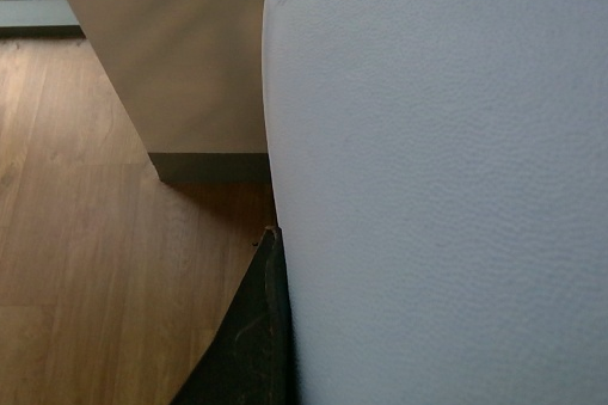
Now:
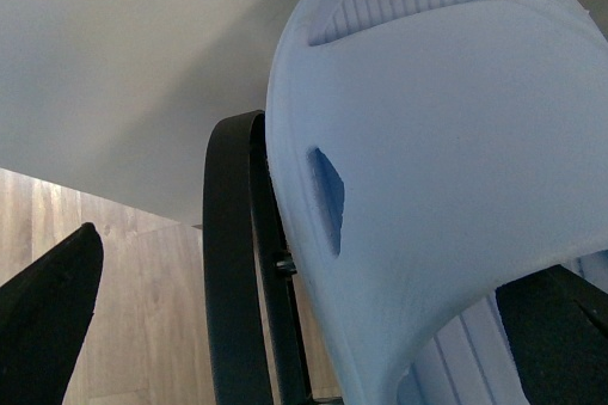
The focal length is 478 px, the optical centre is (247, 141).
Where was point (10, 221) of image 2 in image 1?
out of view
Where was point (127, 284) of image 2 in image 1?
[60, 207]
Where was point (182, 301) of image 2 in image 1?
[110, 232]
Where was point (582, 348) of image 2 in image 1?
on the gripper
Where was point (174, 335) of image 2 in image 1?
[95, 260]
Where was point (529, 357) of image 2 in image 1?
on the gripper
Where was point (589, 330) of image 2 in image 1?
on the gripper
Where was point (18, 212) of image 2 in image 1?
out of view
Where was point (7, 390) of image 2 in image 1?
on the gripper
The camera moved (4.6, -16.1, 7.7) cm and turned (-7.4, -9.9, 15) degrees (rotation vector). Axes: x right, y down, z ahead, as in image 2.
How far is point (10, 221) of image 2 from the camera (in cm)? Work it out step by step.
Same point in image 1: out of view, so can't triangulate
Estimated depth ≈ 83.7 cm
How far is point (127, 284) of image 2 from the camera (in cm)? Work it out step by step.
Same point in image 1: (60, 207)
Lens distortion: small
With the camera's turn undone = (60, 207) rotated by (7.4, 9.9, -15) degrees = (165, 177)
Parallax in y = 177 - 284 = -107 px
Pixels from centre = 177 - 141 = 36 px
Depth = (focal length * move down - pixels from centre * move ahead) / parallax = (478 * (-16.1) - 36 * 7.7) / (-107) = (-7695.8 - 277.2) / (-107) = -7973 / (-107) = 74.5 cm
